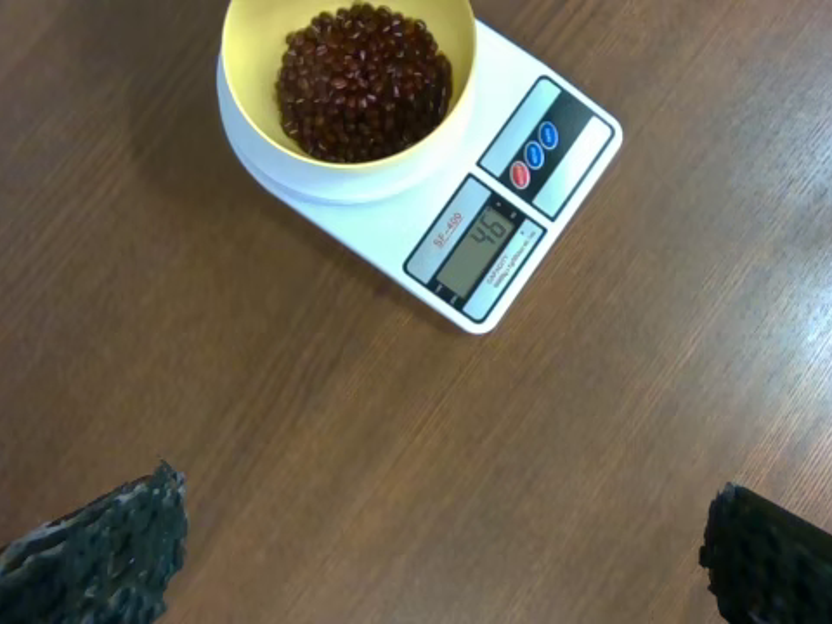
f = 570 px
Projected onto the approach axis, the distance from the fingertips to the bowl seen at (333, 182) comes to 21 cm.
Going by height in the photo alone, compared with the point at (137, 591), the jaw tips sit higher.
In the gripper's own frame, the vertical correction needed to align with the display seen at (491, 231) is 3 cm down.
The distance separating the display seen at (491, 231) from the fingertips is 24 cm.
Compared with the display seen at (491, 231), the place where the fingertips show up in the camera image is lower.
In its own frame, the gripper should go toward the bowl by 6 cm left and 1 cm up.
